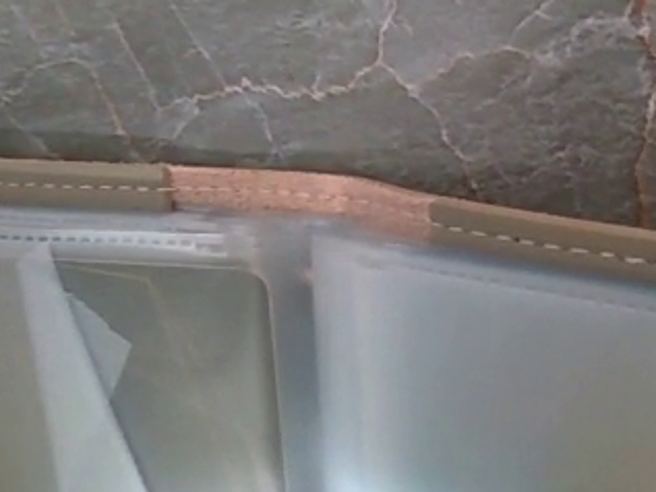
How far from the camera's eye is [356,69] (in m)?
0.10

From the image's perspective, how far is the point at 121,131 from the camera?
122 mm

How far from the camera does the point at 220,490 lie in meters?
0.12

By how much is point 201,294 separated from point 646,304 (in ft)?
0.19

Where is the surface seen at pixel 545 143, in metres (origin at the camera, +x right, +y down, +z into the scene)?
(0.027, -0.013, 0.098)

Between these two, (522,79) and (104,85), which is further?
(104,85)

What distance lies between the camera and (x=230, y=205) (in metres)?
0.11

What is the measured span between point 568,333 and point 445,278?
16mm

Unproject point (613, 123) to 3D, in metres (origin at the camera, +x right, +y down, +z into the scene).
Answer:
(0.034, -0.015, 0.094)

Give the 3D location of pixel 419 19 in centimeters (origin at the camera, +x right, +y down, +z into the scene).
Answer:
(1.1, -2.8, 10.0)

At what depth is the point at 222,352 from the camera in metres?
0.11

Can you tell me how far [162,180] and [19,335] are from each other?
0.04m

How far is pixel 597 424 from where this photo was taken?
0.293 ft

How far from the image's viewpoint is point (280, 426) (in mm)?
112

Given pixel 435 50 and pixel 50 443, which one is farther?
pixel 50 443

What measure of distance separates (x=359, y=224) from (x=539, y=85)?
2.8 cm

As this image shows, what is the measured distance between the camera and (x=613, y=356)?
8.8cm

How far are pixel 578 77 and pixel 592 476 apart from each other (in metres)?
0.05

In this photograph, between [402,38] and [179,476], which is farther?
[179,476]

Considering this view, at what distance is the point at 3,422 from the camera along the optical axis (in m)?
0.14
